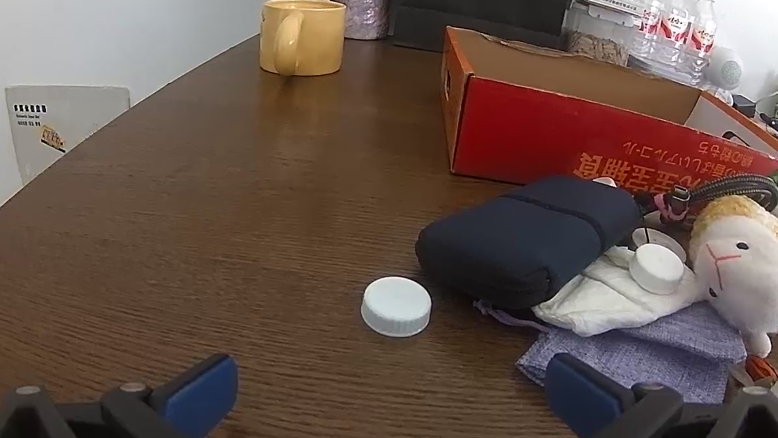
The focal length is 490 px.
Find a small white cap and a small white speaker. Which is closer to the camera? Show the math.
Small white cap: at (396, 304), depth ~ 20.0 cm
Small white speaker: at (724, 73), depth ~ 69.0 cm
Compare the depths: 20.0 < 69.0
Answer: small white cap
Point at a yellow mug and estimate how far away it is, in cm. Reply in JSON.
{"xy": [303, 32], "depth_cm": 46.1}
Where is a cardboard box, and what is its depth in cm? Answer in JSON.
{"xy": [530, 114], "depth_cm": 29.5}
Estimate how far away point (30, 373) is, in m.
0.15
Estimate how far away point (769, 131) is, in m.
0.72
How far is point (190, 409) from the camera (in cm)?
10.4
